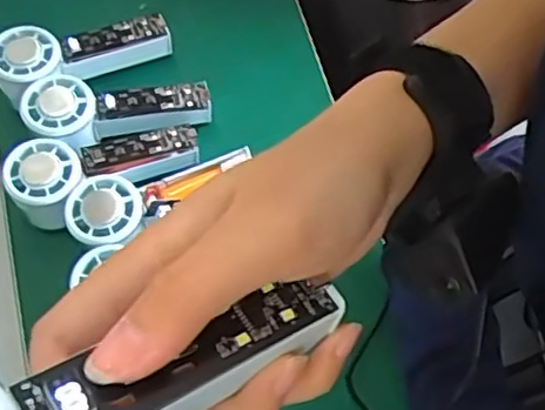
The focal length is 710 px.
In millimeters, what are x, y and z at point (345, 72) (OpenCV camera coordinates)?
(87, -158, 850)

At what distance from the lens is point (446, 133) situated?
0.825ft

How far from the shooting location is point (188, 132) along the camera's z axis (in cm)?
57.4

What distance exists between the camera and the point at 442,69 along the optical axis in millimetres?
251

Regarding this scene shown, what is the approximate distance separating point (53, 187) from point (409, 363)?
0.967 feet

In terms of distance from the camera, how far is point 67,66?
59.5 centimetres

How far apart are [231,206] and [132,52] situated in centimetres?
45.3

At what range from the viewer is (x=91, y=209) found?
1.722ft

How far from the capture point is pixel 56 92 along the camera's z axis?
0.560m

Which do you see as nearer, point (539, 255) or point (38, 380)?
point (38, 380)

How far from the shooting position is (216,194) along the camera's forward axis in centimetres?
20.4

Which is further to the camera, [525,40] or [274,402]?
[525,40]

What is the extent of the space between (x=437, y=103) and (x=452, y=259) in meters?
0.054

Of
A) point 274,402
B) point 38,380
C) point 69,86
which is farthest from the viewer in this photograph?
point 69,86

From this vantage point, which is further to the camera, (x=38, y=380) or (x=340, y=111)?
(x=340, y=111)

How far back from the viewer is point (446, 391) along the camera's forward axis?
361mm

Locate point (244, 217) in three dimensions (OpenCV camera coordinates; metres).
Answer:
(-0.007, 0.003, 0.189)

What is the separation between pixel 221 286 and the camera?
18.4cm

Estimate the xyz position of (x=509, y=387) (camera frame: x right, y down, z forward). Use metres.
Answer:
(0.107, 0.082, 0.321)

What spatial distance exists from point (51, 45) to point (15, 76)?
40 mm

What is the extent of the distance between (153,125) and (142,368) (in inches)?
16.93

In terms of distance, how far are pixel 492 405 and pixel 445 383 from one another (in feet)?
0.113

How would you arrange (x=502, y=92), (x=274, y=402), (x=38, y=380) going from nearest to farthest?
(x=38, y=380)
(x=274, y=402)
(x=502, y=92)
